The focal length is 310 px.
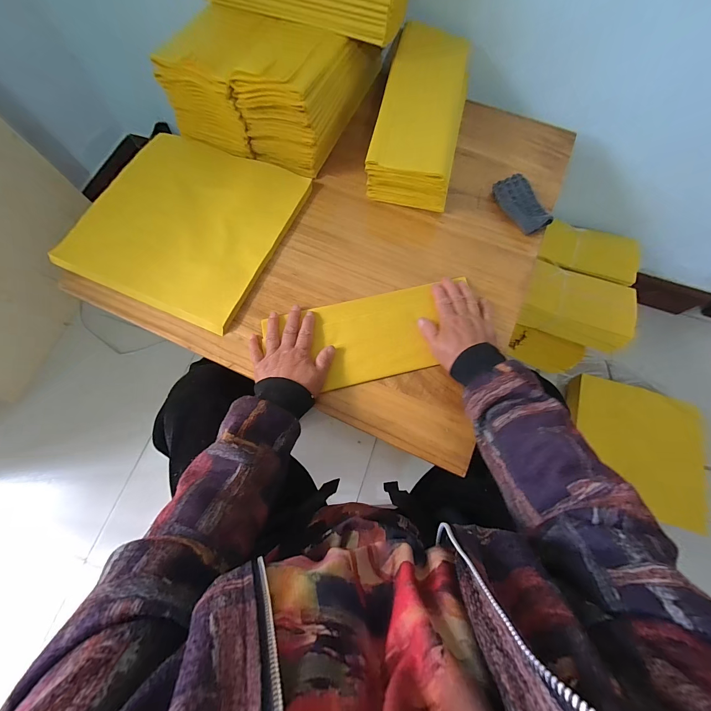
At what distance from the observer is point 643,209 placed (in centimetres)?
91.3

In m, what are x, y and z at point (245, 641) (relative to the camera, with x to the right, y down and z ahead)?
(-0.058, 0.151, 0.164)

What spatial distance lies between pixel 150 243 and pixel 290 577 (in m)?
0.515

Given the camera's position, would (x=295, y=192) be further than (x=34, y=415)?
No

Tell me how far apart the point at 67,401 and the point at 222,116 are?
2.911ft

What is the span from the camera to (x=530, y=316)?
0.740m

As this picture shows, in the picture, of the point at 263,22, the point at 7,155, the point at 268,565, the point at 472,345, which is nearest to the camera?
the point at 268,565

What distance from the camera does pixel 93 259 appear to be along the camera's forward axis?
48.2 centimetres

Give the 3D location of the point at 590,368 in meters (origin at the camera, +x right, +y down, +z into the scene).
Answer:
(0.683, 0.038, 0.904)

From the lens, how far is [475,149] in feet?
1.865

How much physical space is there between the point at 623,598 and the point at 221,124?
0.726 meters

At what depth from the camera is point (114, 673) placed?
6.48 inches

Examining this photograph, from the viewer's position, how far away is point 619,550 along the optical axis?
21.9 centimetres

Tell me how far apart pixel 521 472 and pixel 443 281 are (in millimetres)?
280

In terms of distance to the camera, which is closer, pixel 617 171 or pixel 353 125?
pixel 353 125

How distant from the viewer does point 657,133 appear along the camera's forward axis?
2.794 feet

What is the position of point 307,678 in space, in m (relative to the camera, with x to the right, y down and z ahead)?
(-0.024, 0.157, 0.150)

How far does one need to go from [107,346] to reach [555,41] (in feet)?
5.264

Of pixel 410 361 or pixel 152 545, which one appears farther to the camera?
pixel 410 361

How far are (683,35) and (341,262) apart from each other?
104.0cm

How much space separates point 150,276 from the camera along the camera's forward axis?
0.472 metres

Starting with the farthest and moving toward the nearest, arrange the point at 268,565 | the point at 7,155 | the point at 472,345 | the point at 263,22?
the point at 7,155 → the point at 263,22 → the point at 472,345 → the point at 268,565

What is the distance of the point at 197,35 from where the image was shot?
48.2cm
